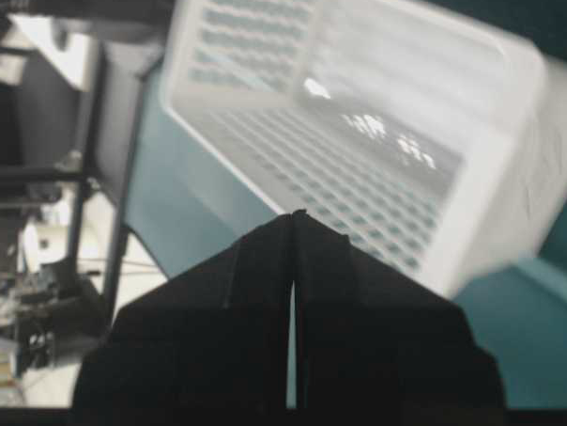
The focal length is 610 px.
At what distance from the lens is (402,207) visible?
0.39 metres

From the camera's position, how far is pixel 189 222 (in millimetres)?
686

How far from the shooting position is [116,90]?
0.82 metres

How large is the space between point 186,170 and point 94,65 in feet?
0.94

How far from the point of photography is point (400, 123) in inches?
17.23

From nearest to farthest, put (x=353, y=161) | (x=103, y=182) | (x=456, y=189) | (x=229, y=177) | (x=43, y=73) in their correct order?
(x=456, y=189) < (x=353, y=161) < (x=229, y=177) < (x=103, y=182) < (x=43, y=73)

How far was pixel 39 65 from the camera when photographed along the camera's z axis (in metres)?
1.82

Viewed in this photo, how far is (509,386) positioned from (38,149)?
5.796 feet

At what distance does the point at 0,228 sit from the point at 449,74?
3579 millimetres

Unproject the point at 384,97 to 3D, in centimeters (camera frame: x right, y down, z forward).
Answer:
(7.4, -8.4, 44.9)

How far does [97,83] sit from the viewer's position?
871 mm

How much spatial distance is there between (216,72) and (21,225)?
3.45 metres

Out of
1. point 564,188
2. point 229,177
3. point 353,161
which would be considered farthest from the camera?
point 229,177

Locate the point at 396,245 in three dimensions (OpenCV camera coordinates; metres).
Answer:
(0.064, 0.019, 0.346)

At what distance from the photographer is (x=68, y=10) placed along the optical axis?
651mm

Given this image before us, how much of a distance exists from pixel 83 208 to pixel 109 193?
0.389 feet

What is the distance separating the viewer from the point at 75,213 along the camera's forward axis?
96.6 centimetres

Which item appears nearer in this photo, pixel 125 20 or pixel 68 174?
pixel 125 20

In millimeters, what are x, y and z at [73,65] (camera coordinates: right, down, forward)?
(-367, -258, 1065)

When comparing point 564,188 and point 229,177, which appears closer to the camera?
point 564,188

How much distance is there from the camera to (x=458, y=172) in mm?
401

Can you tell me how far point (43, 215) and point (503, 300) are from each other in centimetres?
328.5

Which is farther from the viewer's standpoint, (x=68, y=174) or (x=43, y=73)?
(x=43, y=73)
